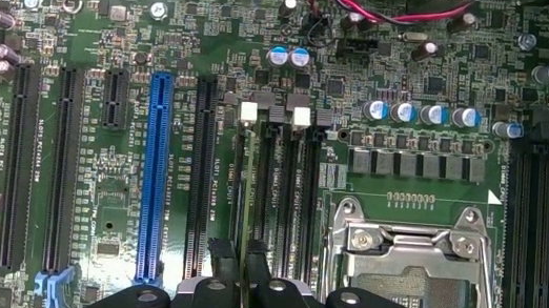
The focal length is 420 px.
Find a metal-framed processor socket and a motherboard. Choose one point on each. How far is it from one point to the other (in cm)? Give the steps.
Metal-framed processor socket: pixel (413, 258), depth ≈ 17.9 cm
Motherboard: pixel (229, 43), depth ≈ 19.1 cm
Offset across the image ≈ 12.4 cm
Depth offset = 19.1 - 17.9 = 1.2 cm
Total distance = √(offset across the image² + depth offset²) = √(12.4² + 1.2²) = 12.5 cm
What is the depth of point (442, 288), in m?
0.183
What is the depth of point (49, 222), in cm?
18.5
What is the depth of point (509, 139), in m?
0.188
